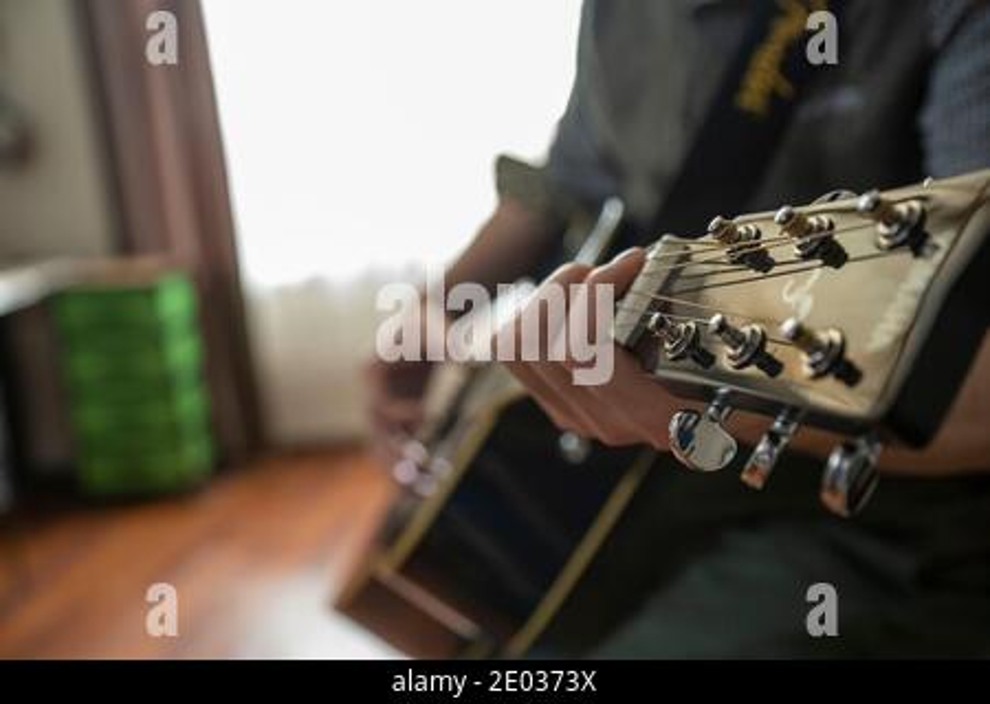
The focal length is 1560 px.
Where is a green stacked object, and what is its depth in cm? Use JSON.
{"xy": [135, 383], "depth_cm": 255.4}
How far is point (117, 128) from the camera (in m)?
2.556
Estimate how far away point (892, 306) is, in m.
0.546
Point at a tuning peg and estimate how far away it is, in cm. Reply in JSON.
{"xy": [705, 436], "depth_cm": 59.3}
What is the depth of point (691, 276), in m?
0.632
